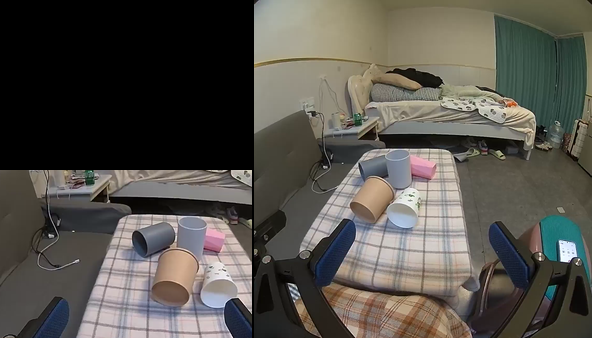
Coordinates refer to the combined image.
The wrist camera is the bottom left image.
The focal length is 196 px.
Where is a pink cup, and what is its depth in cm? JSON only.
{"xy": [213, 240], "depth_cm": 50.7}
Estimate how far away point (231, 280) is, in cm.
33.2
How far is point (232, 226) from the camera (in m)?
1.773
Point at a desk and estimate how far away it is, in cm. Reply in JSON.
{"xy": [153, 331], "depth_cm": 31.8}
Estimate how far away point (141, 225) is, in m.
0.666
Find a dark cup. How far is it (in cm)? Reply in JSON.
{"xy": [152, 238], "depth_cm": 48.6}
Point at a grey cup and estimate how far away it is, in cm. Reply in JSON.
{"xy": [191, 238], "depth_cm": 44.1}
